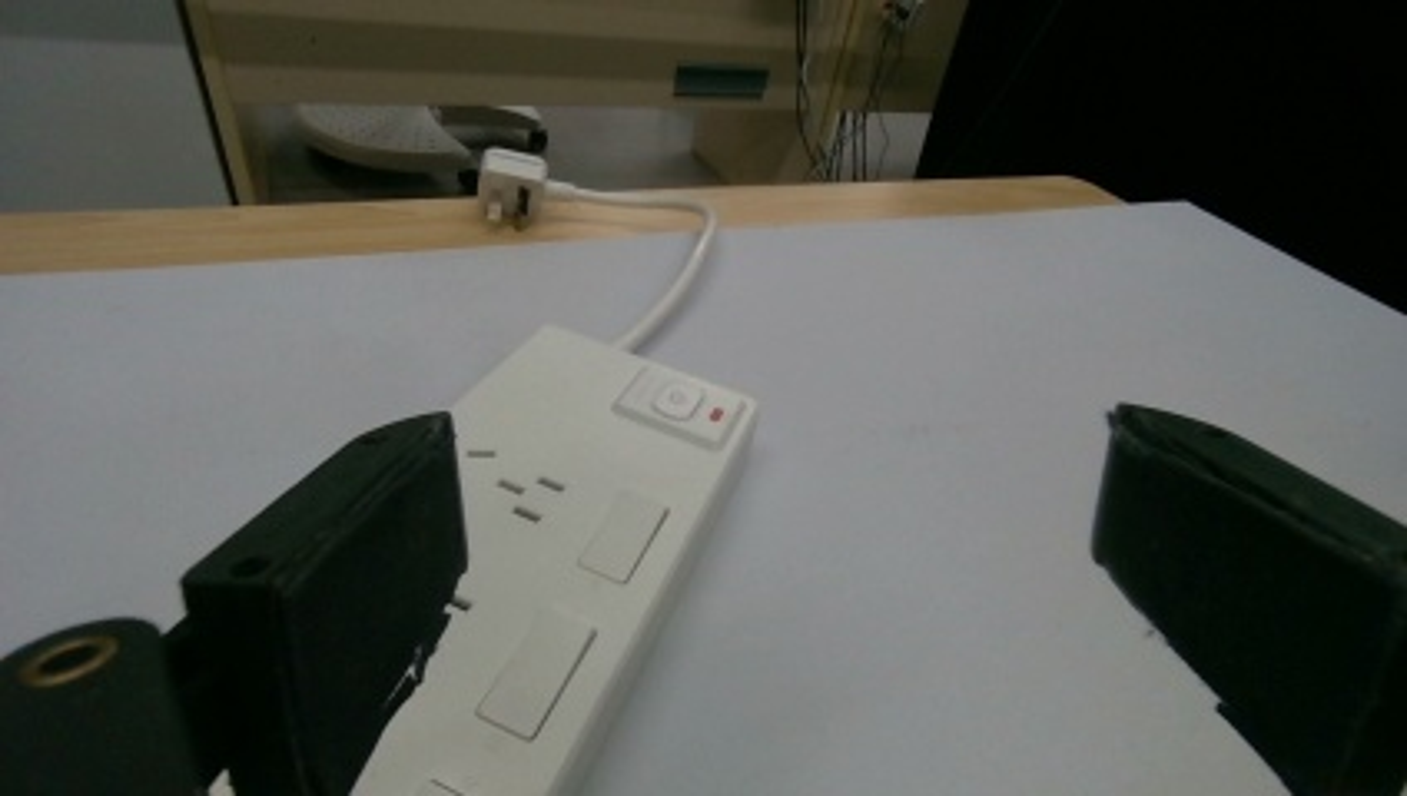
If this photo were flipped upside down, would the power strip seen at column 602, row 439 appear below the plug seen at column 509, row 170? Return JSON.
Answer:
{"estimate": "no"}
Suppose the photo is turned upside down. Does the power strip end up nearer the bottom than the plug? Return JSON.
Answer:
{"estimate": "no"}
